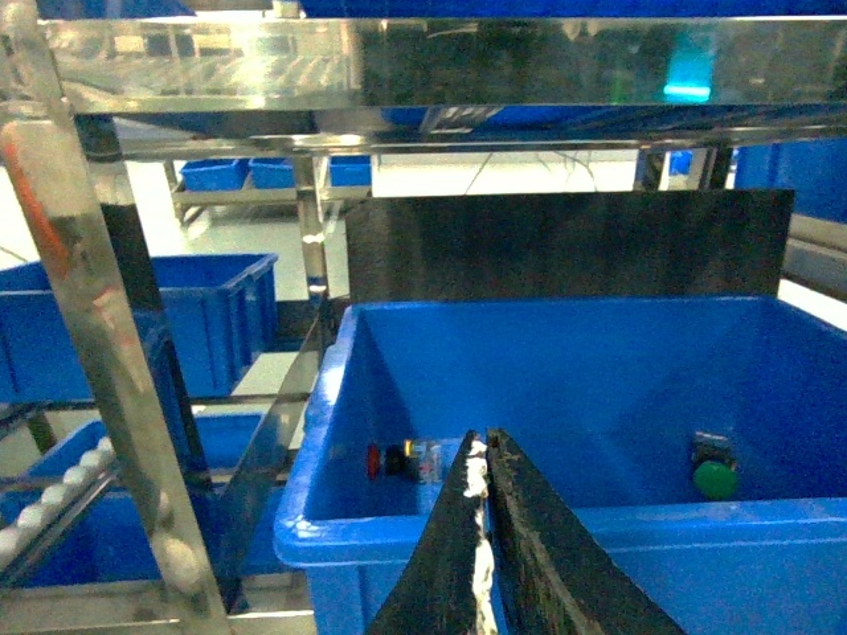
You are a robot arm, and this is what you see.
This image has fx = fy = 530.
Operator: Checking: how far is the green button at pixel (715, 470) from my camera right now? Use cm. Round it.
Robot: Its depth is about 51 cm.
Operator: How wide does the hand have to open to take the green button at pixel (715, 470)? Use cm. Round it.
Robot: My estimate is 4 cm.
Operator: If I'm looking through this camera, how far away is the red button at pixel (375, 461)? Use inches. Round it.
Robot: Looks like 21 in.
